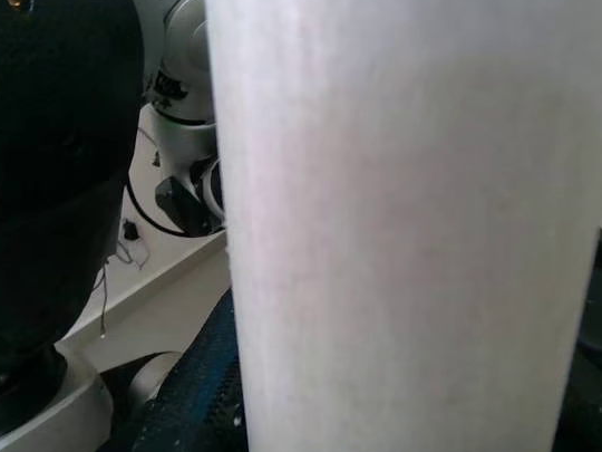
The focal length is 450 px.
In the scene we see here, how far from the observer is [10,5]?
14.6cm

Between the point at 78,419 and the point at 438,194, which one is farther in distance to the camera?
the point at 78,419

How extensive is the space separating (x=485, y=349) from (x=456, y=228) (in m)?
0.02

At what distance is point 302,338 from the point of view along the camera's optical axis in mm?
52

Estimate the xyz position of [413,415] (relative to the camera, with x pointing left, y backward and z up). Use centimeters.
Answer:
(-1.3, -5.2, -2.2)

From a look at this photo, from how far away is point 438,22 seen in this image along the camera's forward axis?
0.131ft

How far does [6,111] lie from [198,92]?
138 mm

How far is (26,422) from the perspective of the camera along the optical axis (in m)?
0.30

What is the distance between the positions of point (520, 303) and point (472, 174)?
0.02 m

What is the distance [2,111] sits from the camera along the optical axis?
0.511 feet

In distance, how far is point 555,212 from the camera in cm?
4.7

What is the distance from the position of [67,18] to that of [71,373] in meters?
0.27

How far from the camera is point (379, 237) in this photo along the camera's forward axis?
48 mm

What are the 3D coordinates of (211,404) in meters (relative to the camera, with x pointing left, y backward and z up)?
(0.012, -0.062, -0.024)

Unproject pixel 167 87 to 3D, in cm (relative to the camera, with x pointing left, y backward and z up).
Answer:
(7.8, -27.1, 8.2)

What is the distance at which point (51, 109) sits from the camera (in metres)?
0.17

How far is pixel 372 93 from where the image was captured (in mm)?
43

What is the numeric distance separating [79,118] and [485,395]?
177 millimetres

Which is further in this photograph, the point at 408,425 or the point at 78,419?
the point at 78,419

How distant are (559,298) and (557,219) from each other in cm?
1.1
